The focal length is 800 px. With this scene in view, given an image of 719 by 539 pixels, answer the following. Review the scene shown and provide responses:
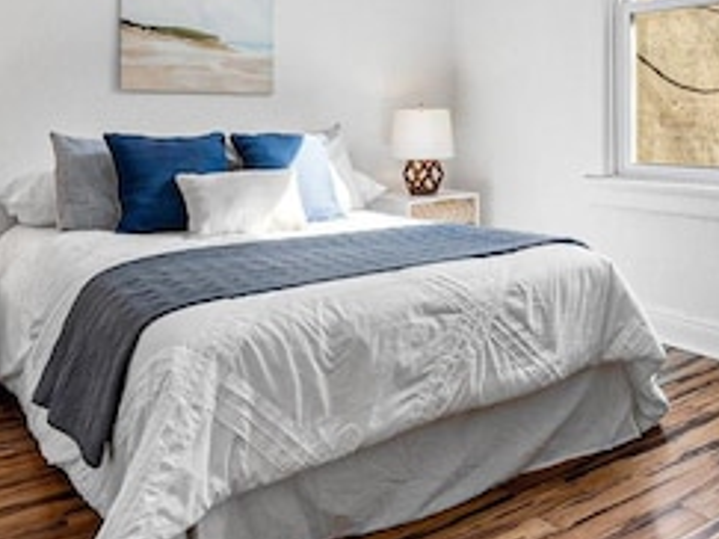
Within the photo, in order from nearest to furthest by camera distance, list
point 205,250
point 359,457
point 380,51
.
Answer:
point 359,457, point 205,250, point 380,51

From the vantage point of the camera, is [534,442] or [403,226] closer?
[534,442]

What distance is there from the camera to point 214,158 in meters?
3.43

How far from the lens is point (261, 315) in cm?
203

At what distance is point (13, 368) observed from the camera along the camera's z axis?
3.12 metres

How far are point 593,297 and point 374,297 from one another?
776mm

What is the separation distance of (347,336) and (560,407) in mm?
830

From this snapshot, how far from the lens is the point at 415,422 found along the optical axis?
2.17 metres

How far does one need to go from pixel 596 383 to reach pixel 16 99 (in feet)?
8.71

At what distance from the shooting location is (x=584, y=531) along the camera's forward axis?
2.15 m

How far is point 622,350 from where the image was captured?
2.54m

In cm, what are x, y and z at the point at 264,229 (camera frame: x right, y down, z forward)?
(-34, -18, 317)

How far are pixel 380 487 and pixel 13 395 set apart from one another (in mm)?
1672

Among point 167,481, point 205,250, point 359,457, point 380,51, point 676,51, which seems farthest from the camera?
point 380,51

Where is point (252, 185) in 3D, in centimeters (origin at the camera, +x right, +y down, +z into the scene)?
(-40, -35, 321)

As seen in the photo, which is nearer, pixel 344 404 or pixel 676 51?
pixel 344 404

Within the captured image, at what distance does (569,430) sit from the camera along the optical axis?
2.57 m

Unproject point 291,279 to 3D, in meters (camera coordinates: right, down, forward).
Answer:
(-0.17, 0.01, 2.25)

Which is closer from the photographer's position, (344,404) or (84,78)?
(344,404)

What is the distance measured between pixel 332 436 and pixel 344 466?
0.14 m

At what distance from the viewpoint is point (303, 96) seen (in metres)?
4.22

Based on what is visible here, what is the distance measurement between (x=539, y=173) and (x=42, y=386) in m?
2.66

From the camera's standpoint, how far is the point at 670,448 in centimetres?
260
